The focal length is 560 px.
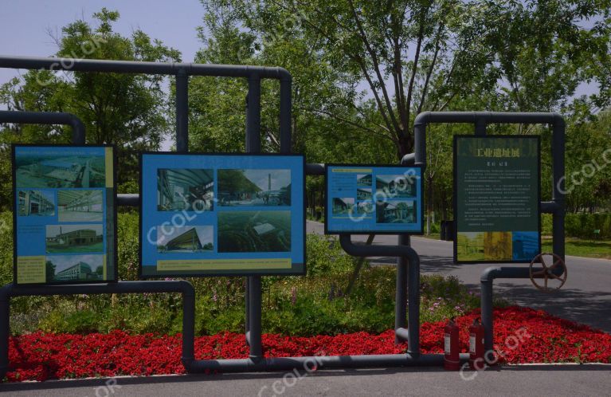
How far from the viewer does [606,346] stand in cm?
732

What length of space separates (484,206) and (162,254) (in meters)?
4.05

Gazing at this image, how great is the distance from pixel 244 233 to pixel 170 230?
2.77 ft

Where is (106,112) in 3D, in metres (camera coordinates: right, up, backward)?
(-9.79, 4.21, -27.56)

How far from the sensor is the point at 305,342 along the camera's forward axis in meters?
7.40

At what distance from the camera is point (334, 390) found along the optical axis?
5938mm

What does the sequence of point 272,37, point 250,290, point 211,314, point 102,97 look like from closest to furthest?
point 250,290
point 211,314
point 272,37
point 102,97

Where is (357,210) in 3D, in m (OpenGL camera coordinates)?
(0.63, -0.15, -6.85)

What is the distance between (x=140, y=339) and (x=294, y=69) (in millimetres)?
8790

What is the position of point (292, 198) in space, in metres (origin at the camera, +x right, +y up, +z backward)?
(-0.15, 0.00, -6.70)

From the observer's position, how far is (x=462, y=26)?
39.4 ft

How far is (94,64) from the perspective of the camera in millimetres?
6426

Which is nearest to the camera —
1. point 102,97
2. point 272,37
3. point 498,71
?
point 498,71

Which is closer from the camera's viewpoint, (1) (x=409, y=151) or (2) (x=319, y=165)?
(2) (x=319, y=165)

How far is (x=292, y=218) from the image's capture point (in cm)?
669

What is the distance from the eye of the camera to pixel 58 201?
622 centimetres

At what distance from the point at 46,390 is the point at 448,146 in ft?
97.4

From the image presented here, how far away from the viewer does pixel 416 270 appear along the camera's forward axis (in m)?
6.99

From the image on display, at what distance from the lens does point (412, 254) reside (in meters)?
7.04

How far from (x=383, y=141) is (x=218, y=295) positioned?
17242 mm

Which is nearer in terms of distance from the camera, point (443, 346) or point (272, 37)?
point (443, 346)

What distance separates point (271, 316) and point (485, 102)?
439 inches

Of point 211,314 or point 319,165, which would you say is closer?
point 319,165
